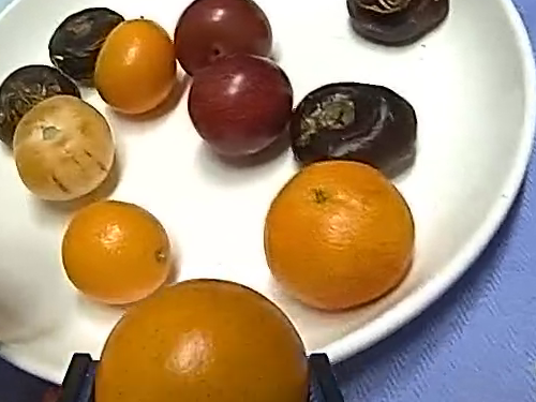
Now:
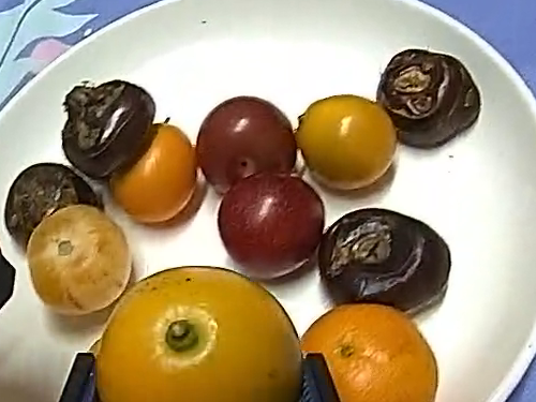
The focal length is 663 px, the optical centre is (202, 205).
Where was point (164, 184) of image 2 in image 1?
[144, 76]
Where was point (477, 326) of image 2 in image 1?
[450, 189]
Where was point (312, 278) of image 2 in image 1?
[284, 153]
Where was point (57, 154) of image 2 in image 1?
[43, 58]
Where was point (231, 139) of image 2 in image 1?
[206, 28]
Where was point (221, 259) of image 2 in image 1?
[196, 143]
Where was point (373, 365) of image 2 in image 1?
[346, 208]
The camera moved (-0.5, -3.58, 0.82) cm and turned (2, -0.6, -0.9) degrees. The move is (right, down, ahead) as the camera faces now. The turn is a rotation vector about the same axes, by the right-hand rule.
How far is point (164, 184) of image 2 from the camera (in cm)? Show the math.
In image 1: (144, 76)
Lens distortion: small
Without the rotation = (144, 76) rotated by (-2, 0.6, 0.9) degrees = (153, 99)
Shift in y = 99 − 184 = -85 px
Pixels from centre = 99 − 205 = -106 px
Depth = (focal length × move down − pixels from centre × move ahead) / shift = (663 × (-3.58) − (-106) × 0.82) / (-85) = (-2373.54 − (-86.92)) / (-85) = -2286.62 / (-85) = 26.9 cm
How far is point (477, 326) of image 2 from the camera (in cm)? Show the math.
In image 1: (450, 189)
Lens distortion: too large to triangulate
Depth ≈ 20.4 cm
